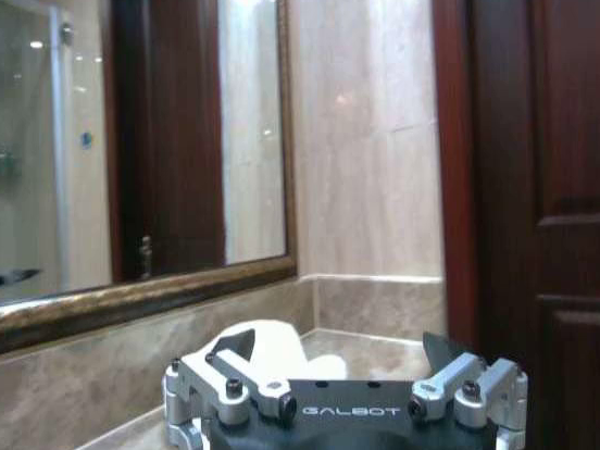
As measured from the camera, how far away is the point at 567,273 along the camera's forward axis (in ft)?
2.51

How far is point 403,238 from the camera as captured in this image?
894mm

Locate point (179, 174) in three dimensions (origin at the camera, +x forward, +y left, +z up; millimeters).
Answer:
(1522, 500, 159)

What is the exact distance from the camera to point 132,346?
2.004 feet

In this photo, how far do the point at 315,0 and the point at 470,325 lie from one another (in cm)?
80.7

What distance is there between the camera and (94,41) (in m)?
1.74

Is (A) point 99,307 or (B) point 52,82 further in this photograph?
(B) point 52,82

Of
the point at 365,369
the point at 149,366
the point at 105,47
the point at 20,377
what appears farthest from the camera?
the point at 105,47

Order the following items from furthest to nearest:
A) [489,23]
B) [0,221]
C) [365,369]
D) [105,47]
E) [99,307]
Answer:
[0,221], [105,47], [489,23], [365,369], [99,307]

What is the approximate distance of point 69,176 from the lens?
185.4cm

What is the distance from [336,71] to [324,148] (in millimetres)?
169

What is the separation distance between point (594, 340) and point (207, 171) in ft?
4.14

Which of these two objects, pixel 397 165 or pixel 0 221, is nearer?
pixel 397 165

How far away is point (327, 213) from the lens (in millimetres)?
1028

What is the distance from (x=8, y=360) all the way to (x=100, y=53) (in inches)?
59.03

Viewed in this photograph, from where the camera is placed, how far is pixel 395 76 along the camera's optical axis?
35.95 inches

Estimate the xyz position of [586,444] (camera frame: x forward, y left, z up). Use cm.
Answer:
(75.5, -64.2, -36.8)

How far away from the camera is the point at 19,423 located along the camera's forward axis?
49.0cm

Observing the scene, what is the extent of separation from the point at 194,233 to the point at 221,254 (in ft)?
0.83

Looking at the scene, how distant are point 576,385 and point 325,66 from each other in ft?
2.87

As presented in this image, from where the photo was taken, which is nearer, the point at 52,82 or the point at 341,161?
the point at 341,161

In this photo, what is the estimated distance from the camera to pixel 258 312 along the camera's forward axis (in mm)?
845

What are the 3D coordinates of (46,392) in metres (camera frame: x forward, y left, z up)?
(0.515, 0.351, -0.175)
